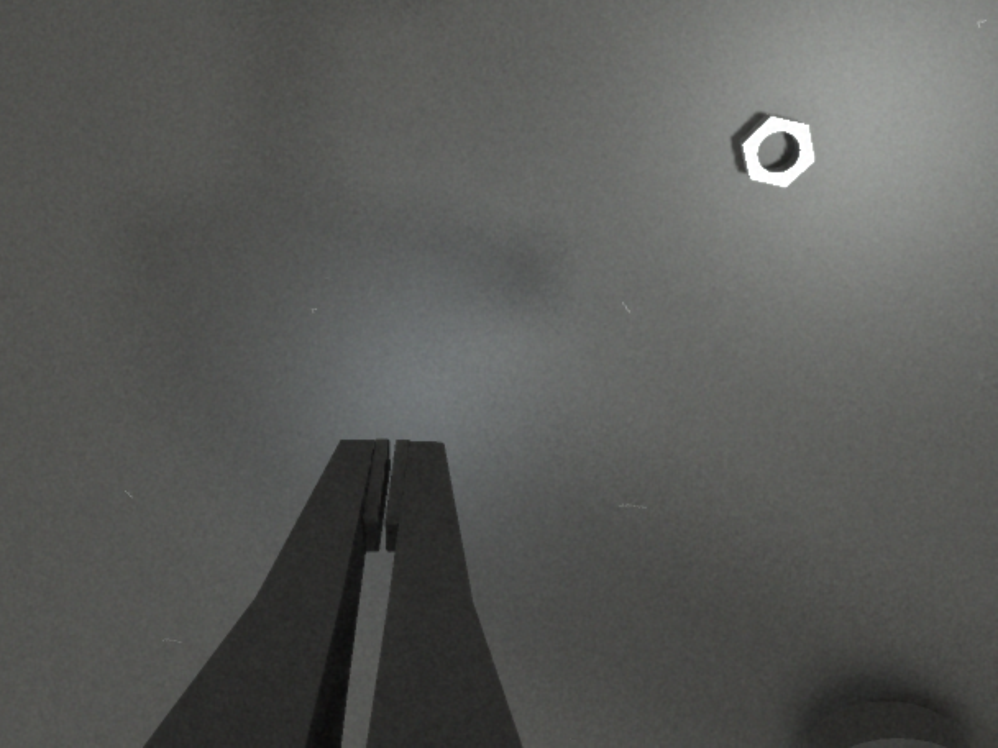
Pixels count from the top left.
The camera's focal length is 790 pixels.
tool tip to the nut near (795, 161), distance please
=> roughly 0.143 metres
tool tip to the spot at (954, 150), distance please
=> roughly 0.173 metres
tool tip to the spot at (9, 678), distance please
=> roughly 0.323 metres
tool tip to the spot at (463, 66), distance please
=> roughly 0.135 metres
